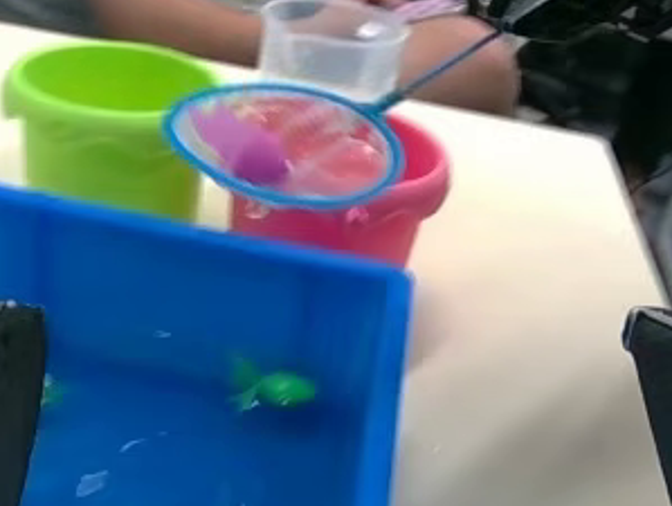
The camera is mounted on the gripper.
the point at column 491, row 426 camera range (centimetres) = 40
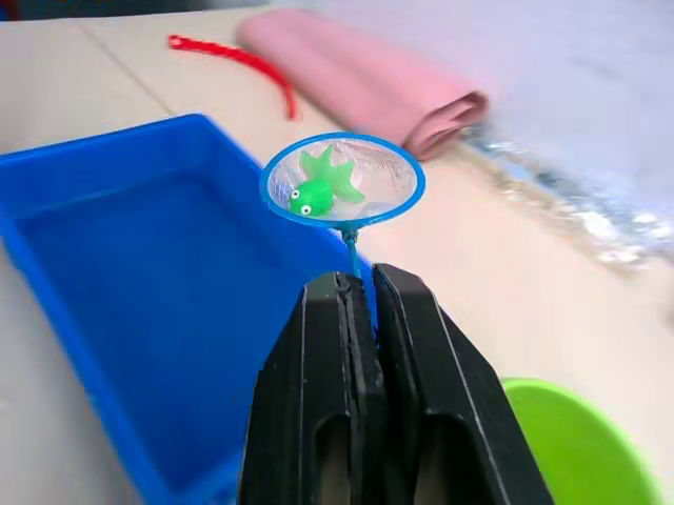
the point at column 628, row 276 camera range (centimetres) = 52
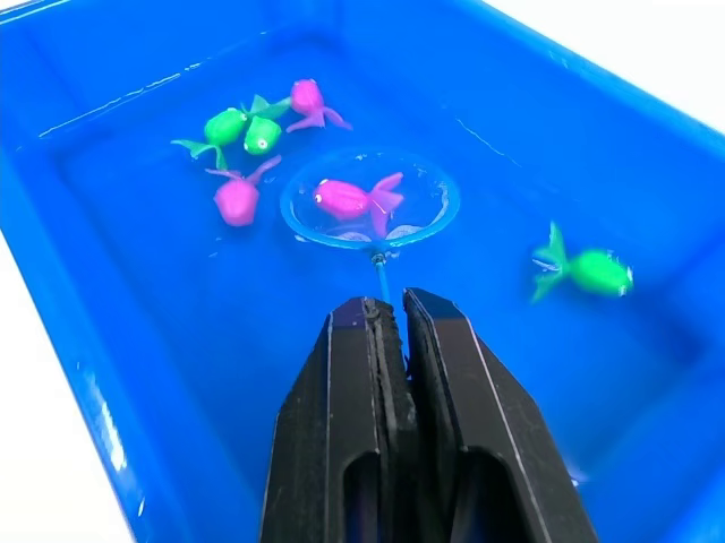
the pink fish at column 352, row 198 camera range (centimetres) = 18
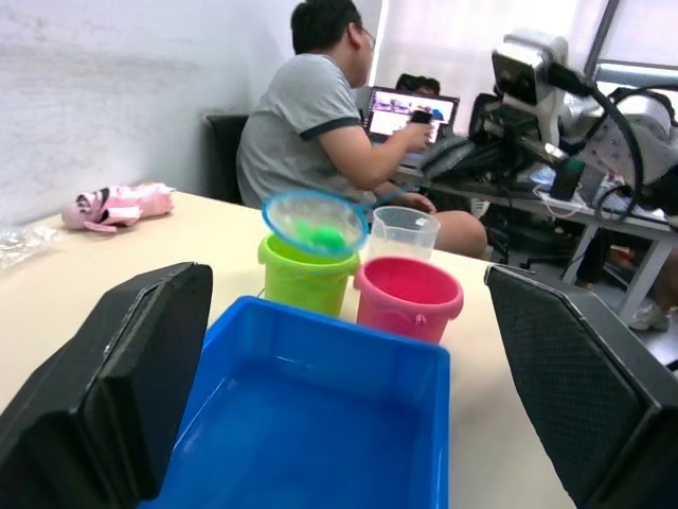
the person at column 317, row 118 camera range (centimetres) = 99
